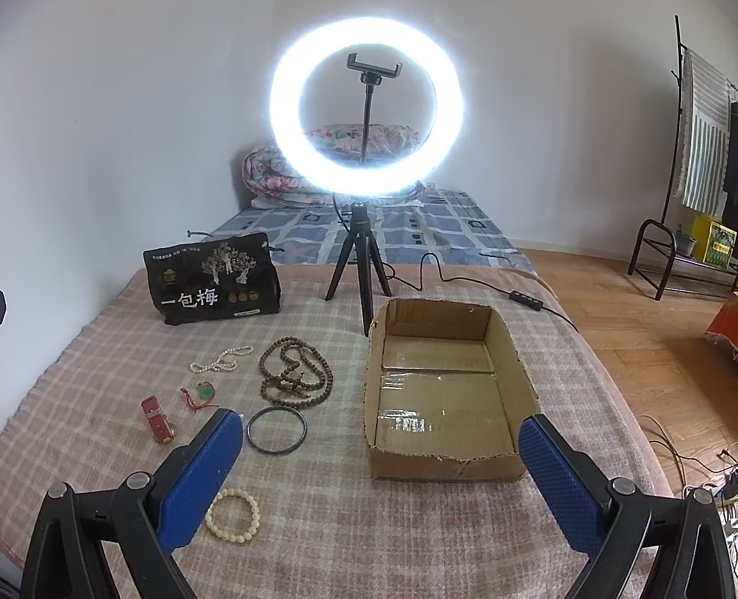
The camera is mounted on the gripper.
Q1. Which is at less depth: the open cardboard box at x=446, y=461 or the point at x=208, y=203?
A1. The open cardboard box at x=446, y=461.

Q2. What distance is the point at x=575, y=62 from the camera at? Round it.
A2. Maybe 124 cm.

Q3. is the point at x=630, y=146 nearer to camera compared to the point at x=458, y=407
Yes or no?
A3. No.

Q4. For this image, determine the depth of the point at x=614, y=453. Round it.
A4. The point at x=614, y=453 sits about 29 cm away.

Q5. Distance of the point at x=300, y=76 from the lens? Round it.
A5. I'd say 36 cm.

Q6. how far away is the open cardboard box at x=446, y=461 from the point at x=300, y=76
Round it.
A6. Estimated: 47 cm.

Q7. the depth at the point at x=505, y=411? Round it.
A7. Roughly 37 cm from the viewpoint.

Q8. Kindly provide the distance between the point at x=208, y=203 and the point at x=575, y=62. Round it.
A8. Looks like 200 cm.

